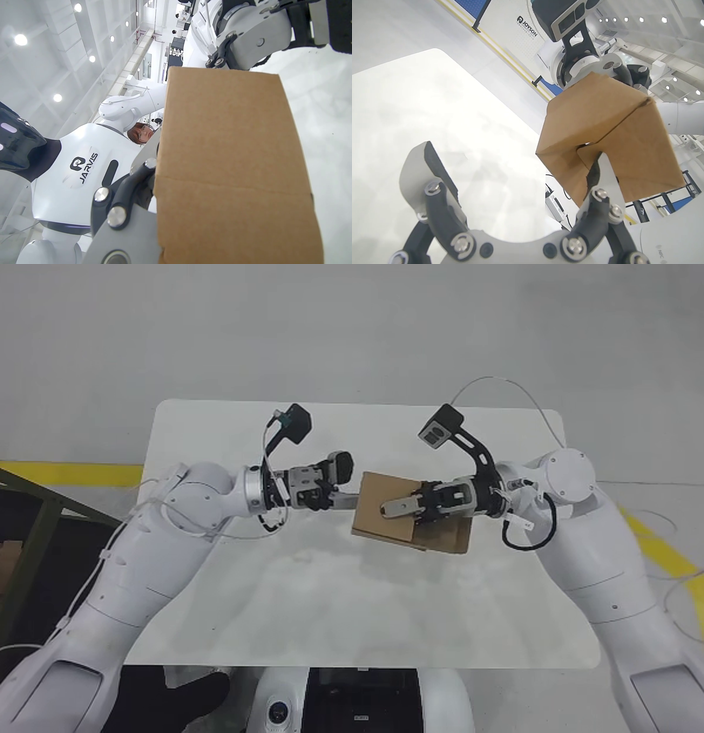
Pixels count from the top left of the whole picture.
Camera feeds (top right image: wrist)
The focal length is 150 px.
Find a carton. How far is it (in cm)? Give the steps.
Location: (604, 127)
Edge pixels: (543, 162), (662, 120)
Size in the image = sqrt((662 - 543)^2 + (162 - 120)^2) = 126 px
Real size ≈ 7.8 cm
Depth = focal length * real size / size in the image = 150 * 7.8 / 126 = 9.3 cm
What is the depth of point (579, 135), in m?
0.100
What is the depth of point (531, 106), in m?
2.355
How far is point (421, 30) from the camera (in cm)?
152.6
